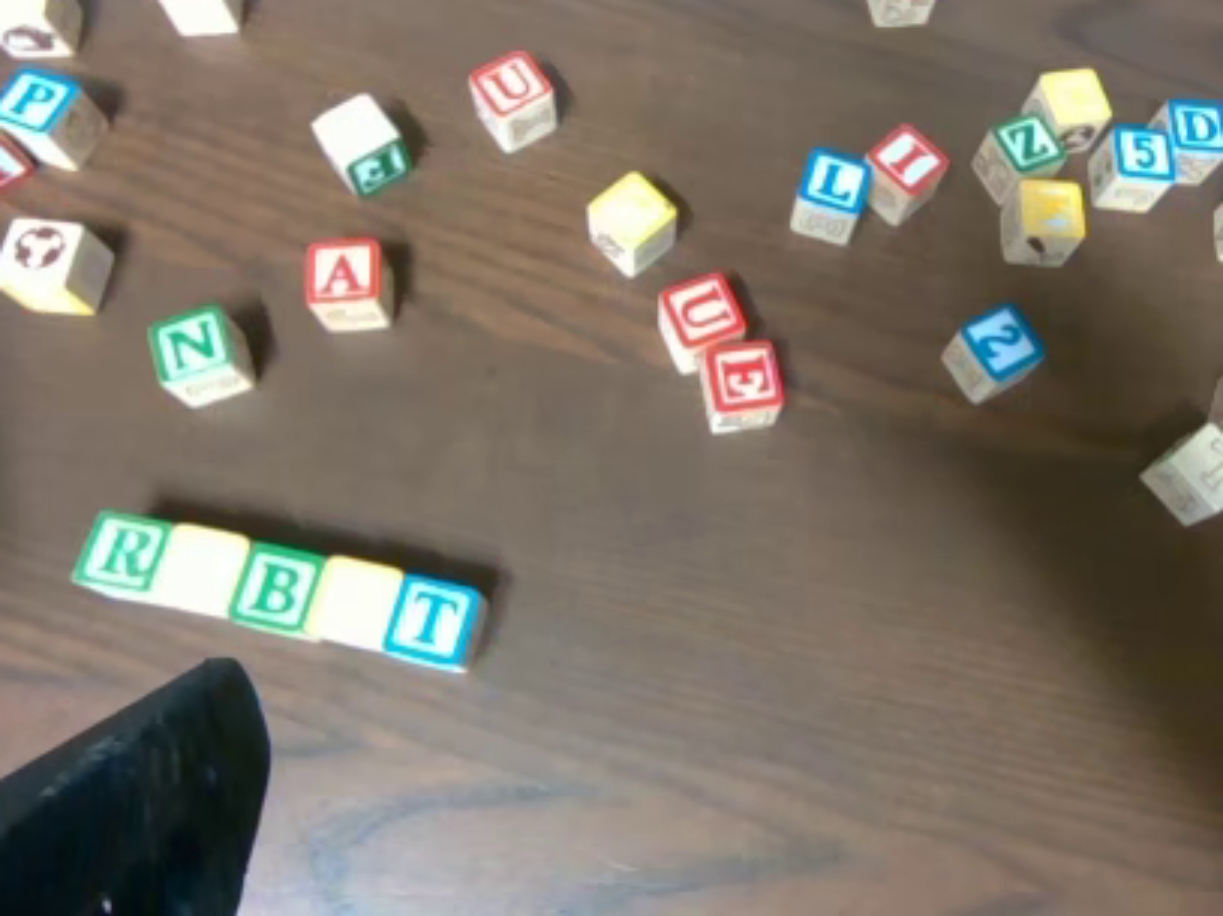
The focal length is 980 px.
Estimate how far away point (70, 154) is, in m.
0.453
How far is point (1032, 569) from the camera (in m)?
0.431
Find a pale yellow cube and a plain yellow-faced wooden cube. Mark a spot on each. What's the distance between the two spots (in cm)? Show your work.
Pale yellow cube: at (359, 590), depth ≈ 37.3 cm
Plain yellow-faced wooden cube: at (1065, 100), depth ≈ 48.9 cm
Offset across the image ≈ 38.0 cm
Depth offset = 48.9 - 37.3 = 11.6 cm
Total distance = √(offset across the image² + depth offset²) = √(38.0² + 11.6²) = 39.7 cm
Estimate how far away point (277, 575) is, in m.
0.373
